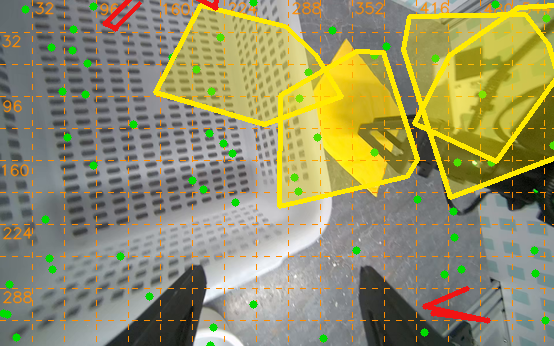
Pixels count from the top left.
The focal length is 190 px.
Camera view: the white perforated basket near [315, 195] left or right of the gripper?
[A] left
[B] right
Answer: B
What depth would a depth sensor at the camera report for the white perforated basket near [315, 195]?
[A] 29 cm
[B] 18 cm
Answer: B
